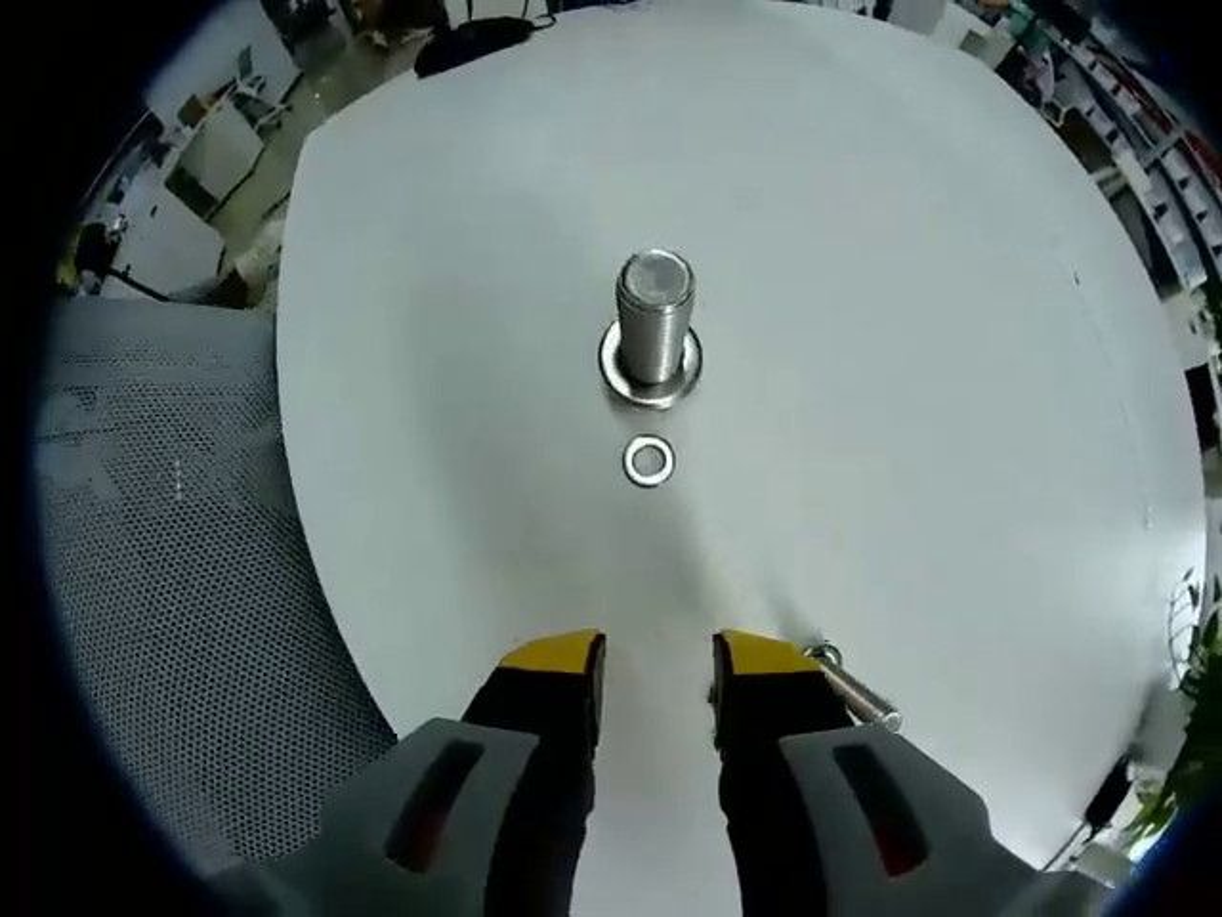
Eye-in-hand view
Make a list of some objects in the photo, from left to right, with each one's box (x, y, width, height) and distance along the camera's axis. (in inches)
silver metal washer: [600, 321, 103, 90]; 5.5 in
silver metal bolt: [617, 248, 78, 138]; 3.5 in
silver metal washer: [622, 434, 54, 55]; 6.0 in
silver metal bolt: [802, 642, 101, 90]; 3.6 in

